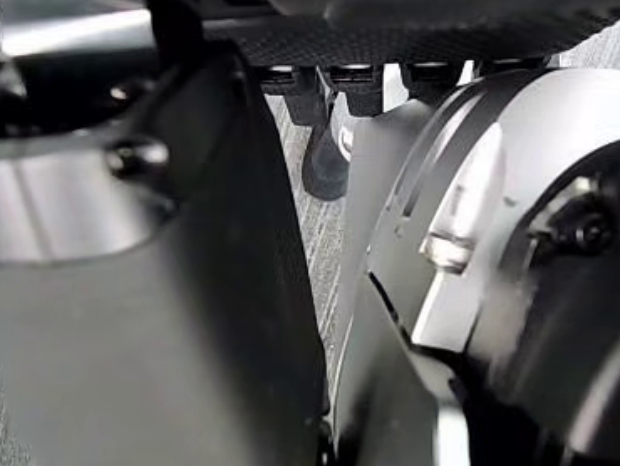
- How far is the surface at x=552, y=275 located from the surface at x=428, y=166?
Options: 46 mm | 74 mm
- 46 mm
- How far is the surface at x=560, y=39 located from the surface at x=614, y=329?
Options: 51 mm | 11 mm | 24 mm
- 51 mm
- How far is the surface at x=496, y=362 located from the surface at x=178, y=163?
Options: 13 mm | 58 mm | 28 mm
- 58 mm
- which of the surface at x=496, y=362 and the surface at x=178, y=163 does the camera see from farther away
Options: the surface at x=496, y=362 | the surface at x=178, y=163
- the surface at x=496, y=362
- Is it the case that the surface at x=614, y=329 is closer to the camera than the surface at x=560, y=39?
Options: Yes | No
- Yes
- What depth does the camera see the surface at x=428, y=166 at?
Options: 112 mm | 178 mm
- 112 mm
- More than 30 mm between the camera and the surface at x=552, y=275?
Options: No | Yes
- Yes
